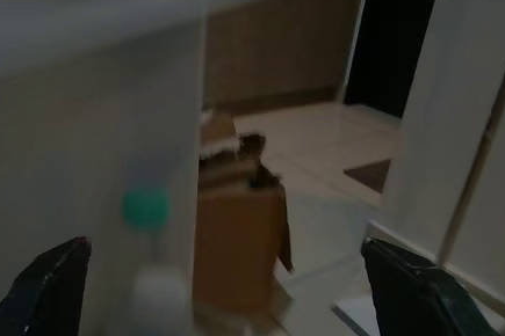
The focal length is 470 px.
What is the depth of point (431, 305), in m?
0.077
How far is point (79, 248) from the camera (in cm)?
10.0
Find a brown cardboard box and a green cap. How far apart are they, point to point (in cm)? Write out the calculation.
Brown cardboard box: pixel (242, 209), depth ≈ 84.7 cm
Green cap: pixel (145, 206), depth ≈ 29.9 cm
Offset in the image plane ≈ 11.8 cm
Depth offset = 84.7 - 29.9 = 54.8 cm
Total distance = √(offset in the image plane² + depth offset²) = √(11.8² + 54.8²) = 56.1 cm
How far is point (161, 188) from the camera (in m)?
0.316
